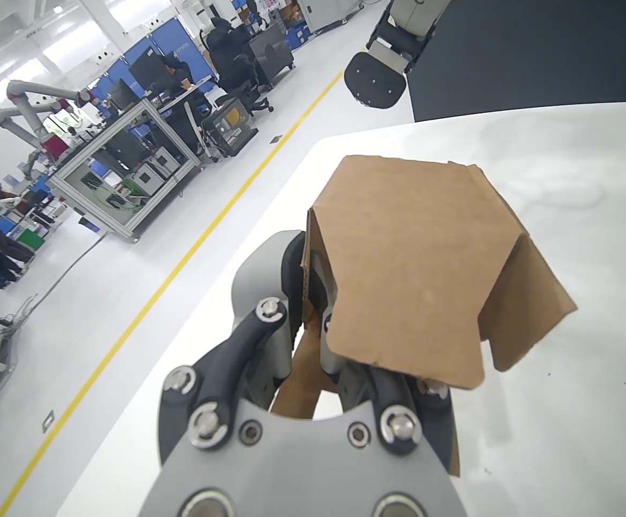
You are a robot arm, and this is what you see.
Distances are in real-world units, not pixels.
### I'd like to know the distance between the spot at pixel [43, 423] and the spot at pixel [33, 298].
It comes to 2.49 m.

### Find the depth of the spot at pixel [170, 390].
Around 0.07 m.

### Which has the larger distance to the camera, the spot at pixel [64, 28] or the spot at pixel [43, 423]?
Looks like the spot at pixel [64, 28].

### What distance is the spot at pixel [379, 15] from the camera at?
Depth: 3.80 m.

